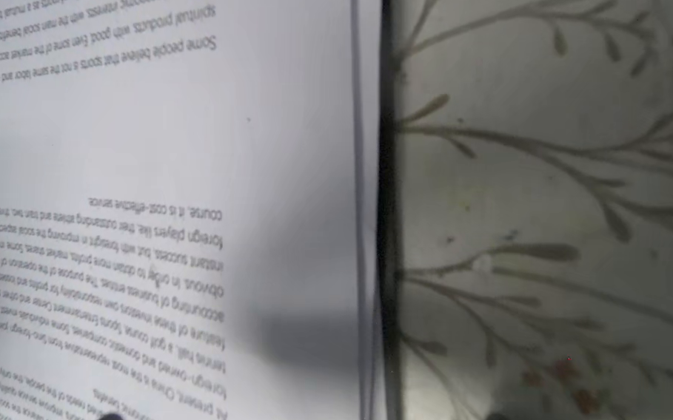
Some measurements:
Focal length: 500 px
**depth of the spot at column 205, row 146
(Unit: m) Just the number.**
0.119

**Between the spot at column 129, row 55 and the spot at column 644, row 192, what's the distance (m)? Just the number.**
0.118

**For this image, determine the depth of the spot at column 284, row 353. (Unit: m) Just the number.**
0.119

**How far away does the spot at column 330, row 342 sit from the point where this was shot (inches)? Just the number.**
4.4

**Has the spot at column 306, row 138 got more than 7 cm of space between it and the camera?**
yes

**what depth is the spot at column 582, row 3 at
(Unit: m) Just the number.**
0.084

